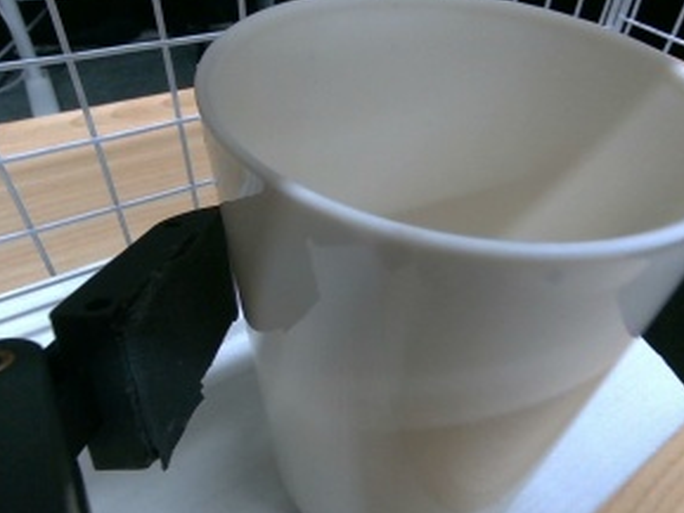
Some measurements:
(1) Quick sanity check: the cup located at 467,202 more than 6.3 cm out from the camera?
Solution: yes
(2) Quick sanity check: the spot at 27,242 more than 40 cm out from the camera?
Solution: no
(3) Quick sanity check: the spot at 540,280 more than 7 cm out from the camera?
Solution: no
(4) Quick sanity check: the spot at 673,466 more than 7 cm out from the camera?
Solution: yes
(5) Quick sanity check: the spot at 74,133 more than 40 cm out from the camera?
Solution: no
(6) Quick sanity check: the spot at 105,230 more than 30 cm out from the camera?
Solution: no
